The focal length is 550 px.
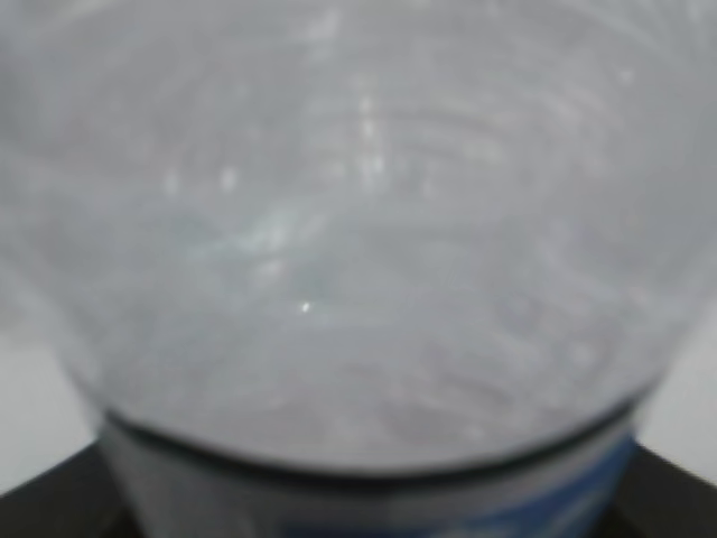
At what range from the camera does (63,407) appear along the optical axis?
11.72 inches

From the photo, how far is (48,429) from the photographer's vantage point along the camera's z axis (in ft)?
0.942

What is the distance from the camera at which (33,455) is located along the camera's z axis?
275 millimetres

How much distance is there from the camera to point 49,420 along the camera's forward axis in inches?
11.46

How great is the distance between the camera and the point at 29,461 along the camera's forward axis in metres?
0.273
